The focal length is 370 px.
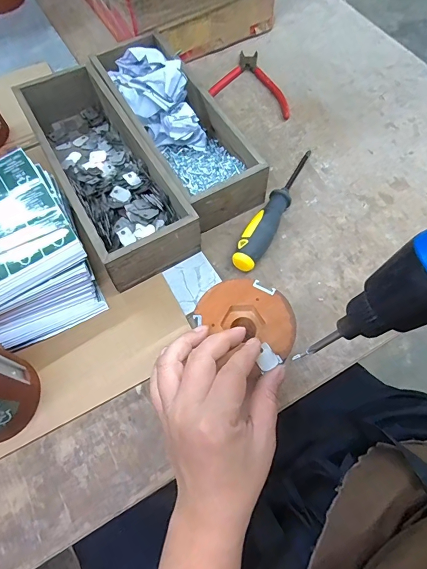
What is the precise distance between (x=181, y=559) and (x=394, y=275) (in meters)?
0.20

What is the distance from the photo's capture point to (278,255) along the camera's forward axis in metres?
0.42

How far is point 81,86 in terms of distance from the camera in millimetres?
487

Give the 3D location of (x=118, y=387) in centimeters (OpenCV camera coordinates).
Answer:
(-9.2, 9.9, 35.9)

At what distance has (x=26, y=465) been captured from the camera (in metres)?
0.33

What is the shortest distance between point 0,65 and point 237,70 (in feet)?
1.19

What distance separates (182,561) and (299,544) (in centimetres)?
11.4

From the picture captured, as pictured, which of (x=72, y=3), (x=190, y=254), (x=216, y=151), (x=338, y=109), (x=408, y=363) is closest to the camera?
(x=190, y=254)

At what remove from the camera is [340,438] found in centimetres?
37.2

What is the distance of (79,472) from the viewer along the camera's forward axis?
12.94 inches

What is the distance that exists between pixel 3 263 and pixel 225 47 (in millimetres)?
472

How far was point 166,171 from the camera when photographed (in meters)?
0.39

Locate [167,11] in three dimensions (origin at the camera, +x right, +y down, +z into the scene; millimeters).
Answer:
(-61, -359, 490)

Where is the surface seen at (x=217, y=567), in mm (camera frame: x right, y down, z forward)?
(2, 165, 217)

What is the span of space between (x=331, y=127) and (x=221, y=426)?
0.43 metres

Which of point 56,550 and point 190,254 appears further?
point 190,254

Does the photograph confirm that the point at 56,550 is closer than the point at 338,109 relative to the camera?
Yes

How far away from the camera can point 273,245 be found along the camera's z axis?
425 mm

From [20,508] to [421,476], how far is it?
328 mm

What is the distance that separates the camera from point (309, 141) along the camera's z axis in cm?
48.9

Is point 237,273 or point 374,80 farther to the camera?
point 374,80

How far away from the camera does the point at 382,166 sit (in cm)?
46.8

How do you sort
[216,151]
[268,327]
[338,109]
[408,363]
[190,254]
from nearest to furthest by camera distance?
[268,327], [190,254], [216,151], [338,109], [408,363]
